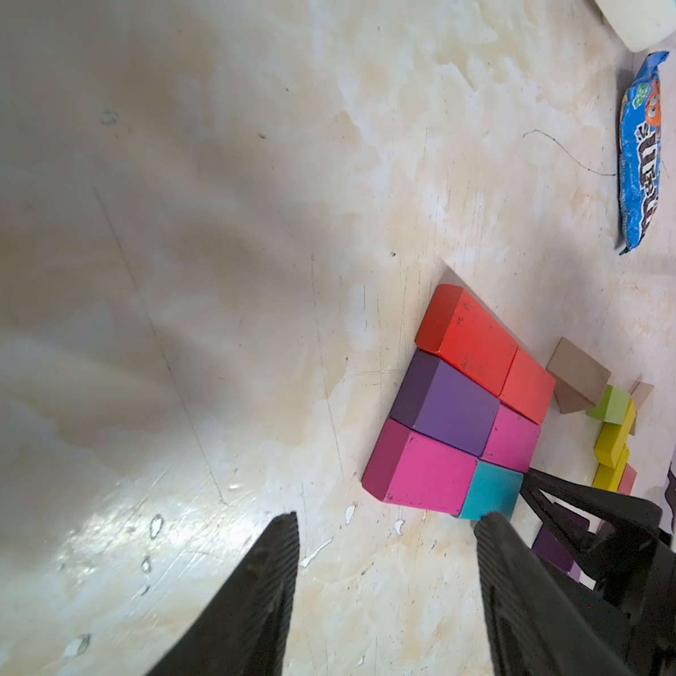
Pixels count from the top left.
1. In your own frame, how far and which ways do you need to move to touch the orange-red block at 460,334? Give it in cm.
Right: 3.3 centimetres / up: 1.1 centimetres / forward: 8.2 centimetres
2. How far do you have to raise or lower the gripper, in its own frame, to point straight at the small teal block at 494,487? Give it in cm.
Down: 8.1 centimetres
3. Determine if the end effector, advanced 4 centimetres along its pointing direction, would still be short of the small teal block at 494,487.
Yes
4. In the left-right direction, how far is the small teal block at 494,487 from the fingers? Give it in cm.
Right: 6.1 centimetres
